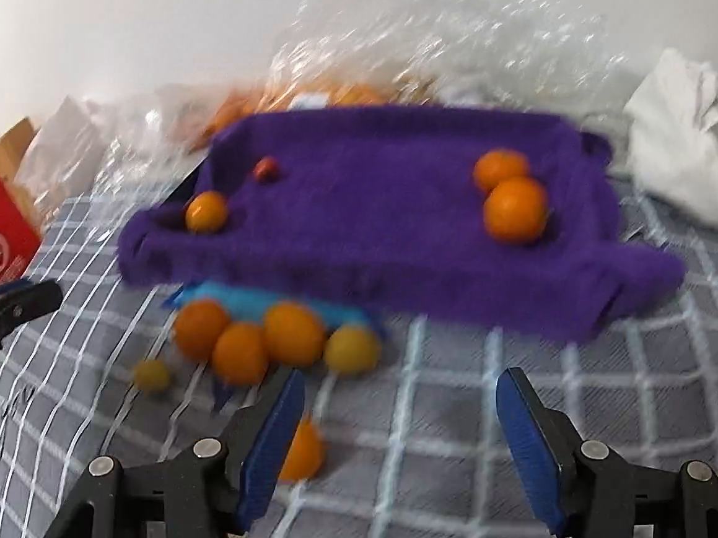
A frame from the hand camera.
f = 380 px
Suppose the yellowish fruit at (352, 348) slid a tiny bit right within the picture. Would its on-screen distance from the orange at (516, 208) grow?
1) no 2) yes
-> 1) no
Shove the orange at (516, 208) toward the yellowish fruit at (352, 348): does it go right or left in this picture?
1) right 2) left
-> 2) left
